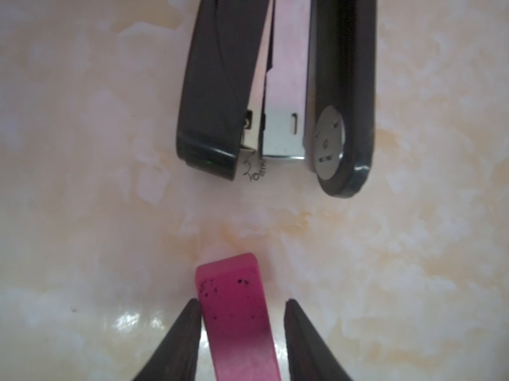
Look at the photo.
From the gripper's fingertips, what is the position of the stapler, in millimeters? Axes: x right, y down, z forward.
(-9, -81, -18)
